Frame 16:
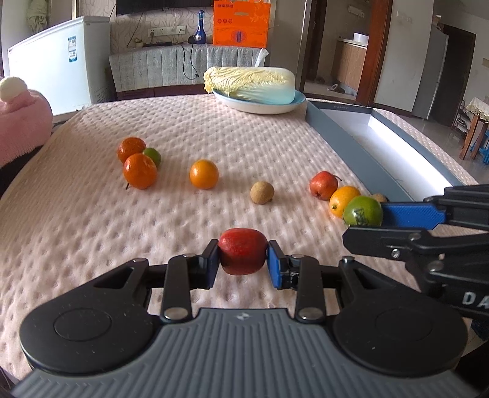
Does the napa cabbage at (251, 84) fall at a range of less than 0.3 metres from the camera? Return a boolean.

false

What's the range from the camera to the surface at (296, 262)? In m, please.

0.104

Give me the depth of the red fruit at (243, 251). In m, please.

0.138

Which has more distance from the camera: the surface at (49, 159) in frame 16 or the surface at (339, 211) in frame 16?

surface at (49, 159) in frame 16

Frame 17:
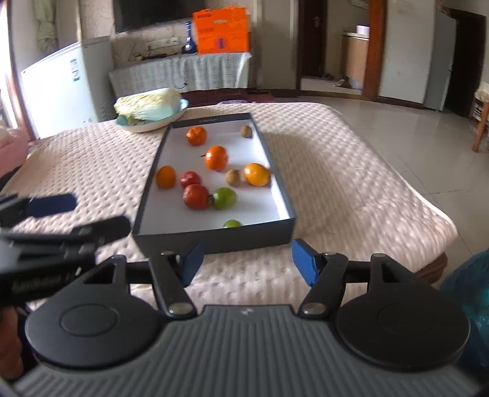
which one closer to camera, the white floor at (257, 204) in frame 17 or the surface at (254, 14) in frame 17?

white floor at (257, 204) in frame 17

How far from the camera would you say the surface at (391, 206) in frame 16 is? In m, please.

0.140

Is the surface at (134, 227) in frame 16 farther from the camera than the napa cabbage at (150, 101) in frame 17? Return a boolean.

false

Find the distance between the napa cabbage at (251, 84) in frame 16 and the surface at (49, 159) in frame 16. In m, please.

0.410

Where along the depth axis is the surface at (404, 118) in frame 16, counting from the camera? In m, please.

2.440

